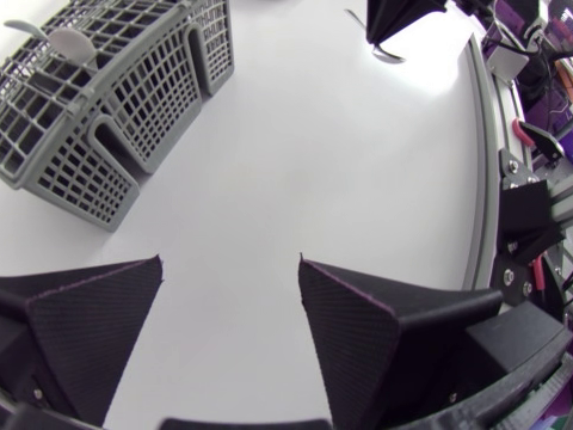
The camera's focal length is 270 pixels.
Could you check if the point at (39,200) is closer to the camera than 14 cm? Nope
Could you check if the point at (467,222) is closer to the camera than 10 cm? Nope
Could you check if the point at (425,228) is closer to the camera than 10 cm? Nope
